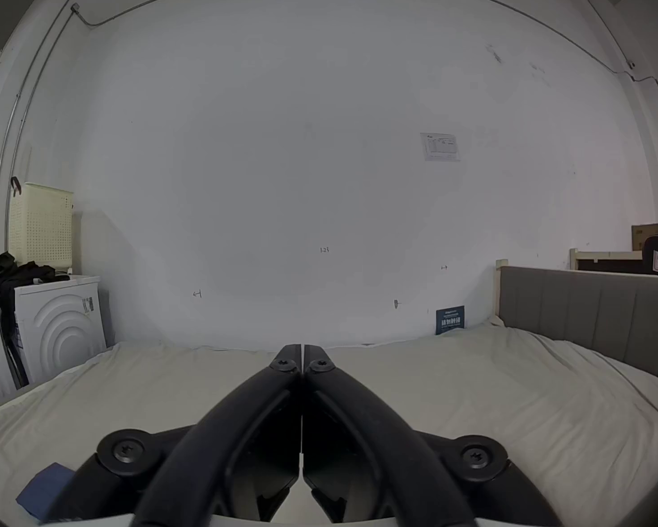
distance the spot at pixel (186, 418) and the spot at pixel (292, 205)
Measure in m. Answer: That's roughly 0.895 metres.
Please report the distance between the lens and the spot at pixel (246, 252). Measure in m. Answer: It's 1.056 metres away.
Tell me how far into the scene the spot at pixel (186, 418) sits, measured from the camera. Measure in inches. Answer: About 22.9 inches from the camera.
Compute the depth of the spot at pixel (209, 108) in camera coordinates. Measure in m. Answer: The spot at pixel (209, 108) sits about 0.976 metres away.
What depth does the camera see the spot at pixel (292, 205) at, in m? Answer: Roughly 1.066 metres from the viewpoint.
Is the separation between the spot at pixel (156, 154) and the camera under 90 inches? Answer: Yes
